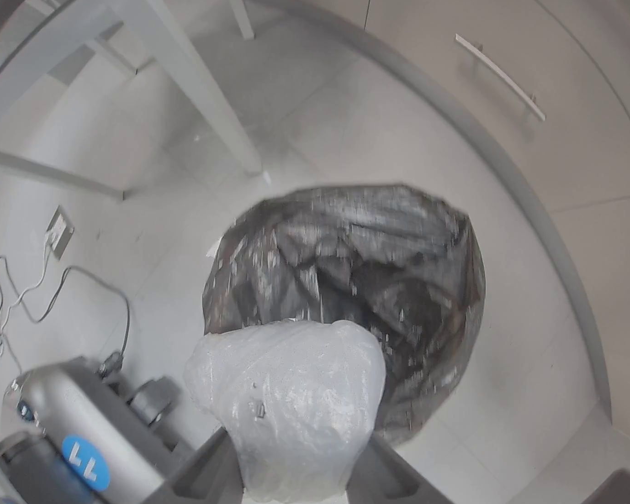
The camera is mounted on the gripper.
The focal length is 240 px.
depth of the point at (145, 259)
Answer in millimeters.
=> 434 mm
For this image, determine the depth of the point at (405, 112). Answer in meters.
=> 0.46 m
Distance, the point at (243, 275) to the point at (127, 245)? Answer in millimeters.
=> 443 mm
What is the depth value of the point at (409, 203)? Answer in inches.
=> 7 in
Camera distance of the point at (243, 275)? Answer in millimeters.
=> 181 mm
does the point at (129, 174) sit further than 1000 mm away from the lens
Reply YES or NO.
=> NO
